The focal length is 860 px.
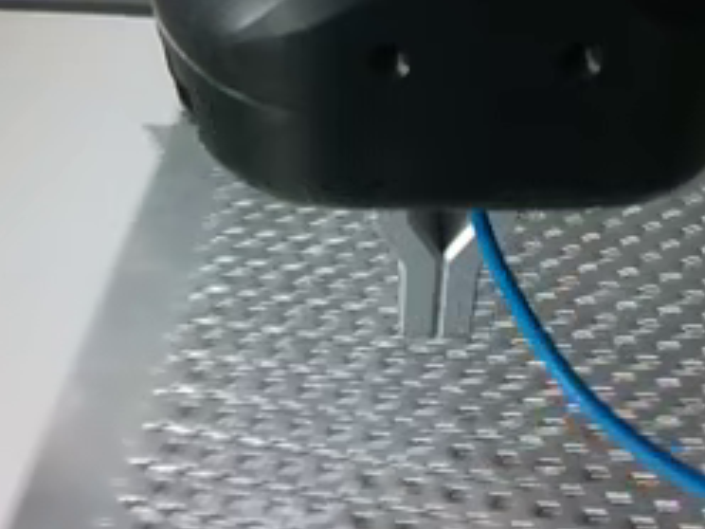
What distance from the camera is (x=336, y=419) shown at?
423 mm

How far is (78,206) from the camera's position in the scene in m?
0.55

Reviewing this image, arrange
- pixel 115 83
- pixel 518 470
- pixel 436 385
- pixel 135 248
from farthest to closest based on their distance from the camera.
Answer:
pixel 115 83 → pixel 135 248 → pixel 436 385 → pixel 518 470

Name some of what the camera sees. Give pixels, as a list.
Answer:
- blue cable (621, 436)

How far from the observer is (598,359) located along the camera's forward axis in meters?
0.42

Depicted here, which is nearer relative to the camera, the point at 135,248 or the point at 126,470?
the point at 126,470

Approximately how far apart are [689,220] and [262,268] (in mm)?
230

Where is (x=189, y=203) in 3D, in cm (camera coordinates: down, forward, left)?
(-3.6, 51.7, 9.7)

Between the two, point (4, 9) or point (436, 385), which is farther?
point (4, 9)

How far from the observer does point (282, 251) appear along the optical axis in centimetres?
48.6

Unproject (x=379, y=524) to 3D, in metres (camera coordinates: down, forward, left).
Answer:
(0.118, 0.391, -0.012)

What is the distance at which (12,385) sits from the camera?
0.48 metres

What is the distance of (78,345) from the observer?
0.48m

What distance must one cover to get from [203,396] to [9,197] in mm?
217

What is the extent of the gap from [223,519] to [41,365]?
0.15 metres

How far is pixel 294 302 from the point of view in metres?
0.47

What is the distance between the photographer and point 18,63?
2.110 feet
